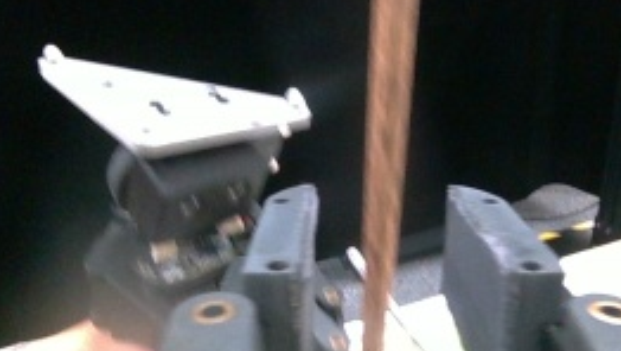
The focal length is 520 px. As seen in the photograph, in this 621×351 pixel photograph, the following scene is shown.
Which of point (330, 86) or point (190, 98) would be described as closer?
point (190, 98)

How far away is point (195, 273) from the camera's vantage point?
0.182 m

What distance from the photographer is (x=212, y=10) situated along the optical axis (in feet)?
3.763

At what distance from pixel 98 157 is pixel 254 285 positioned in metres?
1.223

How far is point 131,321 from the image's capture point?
17.7 cm

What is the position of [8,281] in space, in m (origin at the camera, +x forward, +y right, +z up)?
(1.242, -0.715, -0.251)

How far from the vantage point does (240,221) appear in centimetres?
20.4

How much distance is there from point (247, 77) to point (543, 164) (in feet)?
3.499

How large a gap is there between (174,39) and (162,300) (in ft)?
3.464

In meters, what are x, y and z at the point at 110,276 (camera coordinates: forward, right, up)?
(0.177, -0.068, -0.034)

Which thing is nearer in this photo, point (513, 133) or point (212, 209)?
point (212, 209)

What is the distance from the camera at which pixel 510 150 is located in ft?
5.340

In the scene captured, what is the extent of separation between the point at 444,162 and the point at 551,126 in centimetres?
41.0

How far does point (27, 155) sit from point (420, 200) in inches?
41.47

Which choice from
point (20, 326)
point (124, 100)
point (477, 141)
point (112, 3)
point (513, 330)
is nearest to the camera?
point (513, 330)

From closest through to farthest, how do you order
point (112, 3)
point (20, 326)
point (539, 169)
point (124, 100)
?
point (124, 100) → point (112, 3) → point (20, 326) → point (539, 169)

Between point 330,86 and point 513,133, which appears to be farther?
point 513,133

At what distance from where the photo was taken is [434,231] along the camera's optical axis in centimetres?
163.0

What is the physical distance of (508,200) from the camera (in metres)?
1.711

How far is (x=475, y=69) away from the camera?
57.61 inches

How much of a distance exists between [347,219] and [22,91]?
0.858m

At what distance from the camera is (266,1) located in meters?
1.178

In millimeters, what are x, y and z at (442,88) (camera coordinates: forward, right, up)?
(1449, 373, 244)
